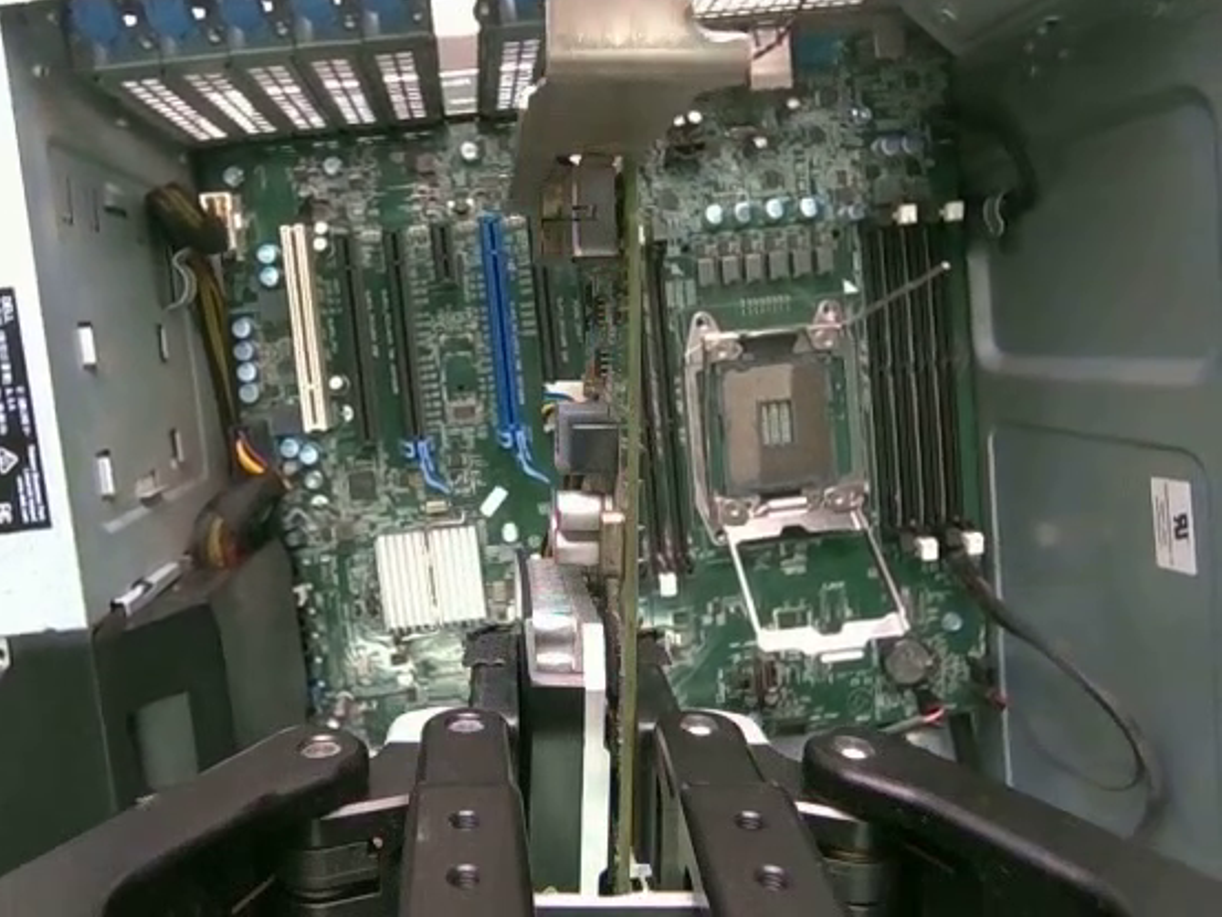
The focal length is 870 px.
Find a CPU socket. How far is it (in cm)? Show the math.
Location: (772, 396)
Edges: (767, 331), (784, 533)
Size in pixels = √((784 − 767)² + (533 − 331)²) = 203 px
Real size ≈ 8.8 cm
Depth = focal length × real size ÷ size in pixels = 870 × 8.8 ÷ 203 = 37.7 cm
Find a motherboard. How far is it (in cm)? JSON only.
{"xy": [414, 348], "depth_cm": 37.2}
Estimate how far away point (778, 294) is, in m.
0.378
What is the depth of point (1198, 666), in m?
0.276
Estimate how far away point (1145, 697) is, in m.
0.301
